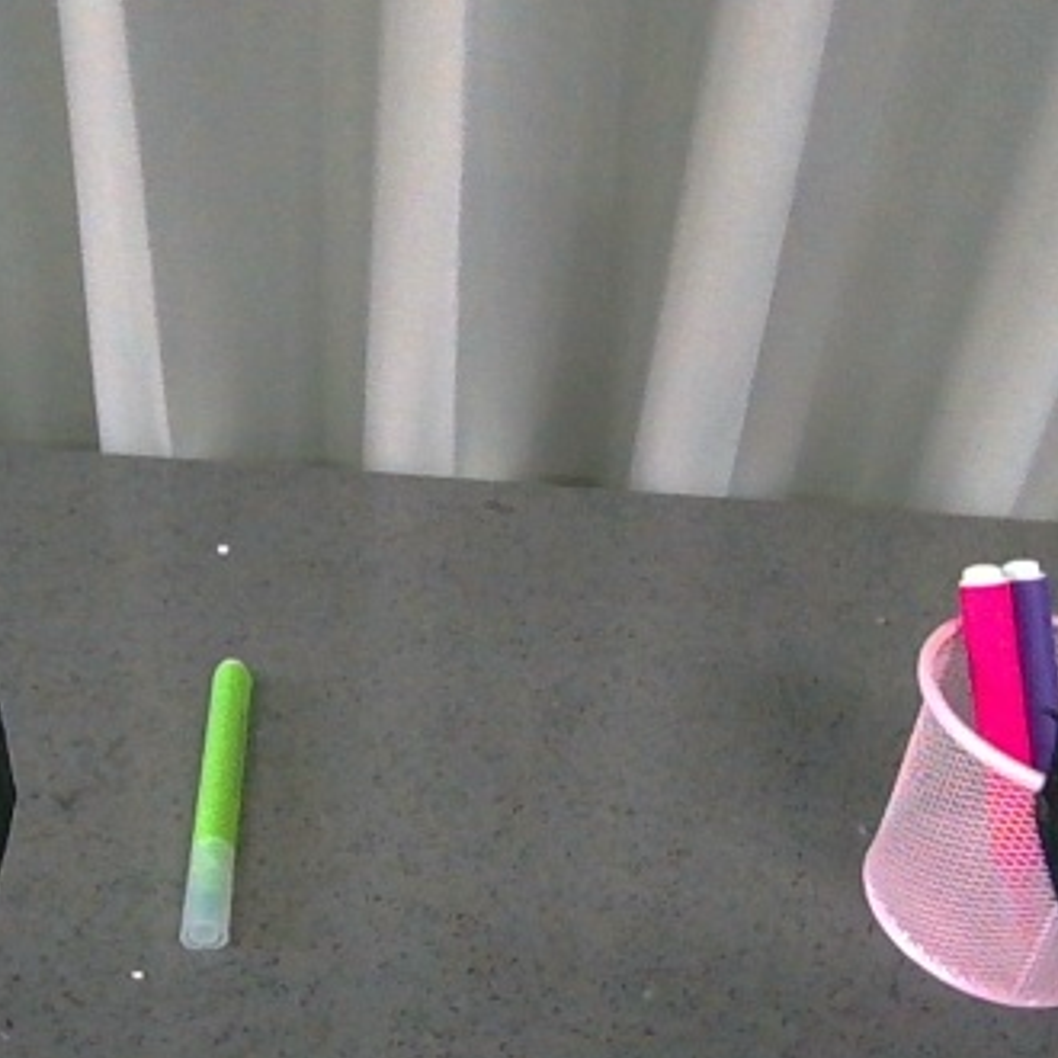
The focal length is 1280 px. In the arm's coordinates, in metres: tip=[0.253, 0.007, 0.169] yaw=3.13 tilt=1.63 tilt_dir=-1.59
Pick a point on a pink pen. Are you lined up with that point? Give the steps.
Pink pen: pixel (995, 668)
Going straight down, the gripper lands: below the picture
Offset right in the picture: about 0.177 m
Offset up in the picture: about 0.235 m
Picture right, in the arm's axes = (cos(yaw), sin(yaw)) = (cos(3.13), sin(3.13)) = (-1.000, 0.012)
Picture up, in the arm's axes = (-sin(yaw), cos(yaw)) = (-0.012, -1.000)
Move = offset right * picture right + offset up * picture up = 0.177 * (-1.000, 0.012) + 0.235 * (-0.012, -1.000) = (-0.180, -0.233) m
Goal = tip + move = (0.253, 0.007) + (-0.180, -0.233) = (0.073, -0.226) m
Length of the move = sqrt((-0.180)^2 + (-0.233)^2) = 0.294 m
Lined up (within 0.02 m)? 0.294 >= 0.02, so no
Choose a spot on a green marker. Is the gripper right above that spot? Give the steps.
Green marker: pixel (213, 799)
Going straight down, the gripper lands: below the picture
Offset right in the picture: about -0.065 m
Offset up in the picture: about 0.281 m
Picture right, in the arm's axes = (cos(yaw), sin(yaw)) = (cos(3.13), sin(3.13)) = (-1.000, 0.012)
Picture up, in the arm's axes = (-sin(yaw), cos(yaw)) = (-0.012, -1.000)
Move = offset right * picture right + offset up * picture up = -0.065 * (-1.000, 0.012) + 0.281 * (-0.012, -1.000) = (0.062, -0.282) m
Goal = tip + move = (0.253, 0.007) + (0.062, -0.282) = (0.315, -0.275) m
Length of the move = sqrt(0.062^2 + (-0.282)^2) = 0.289 m
Lined up (within 0.02 m)? 0.289 >= 0.02, so no
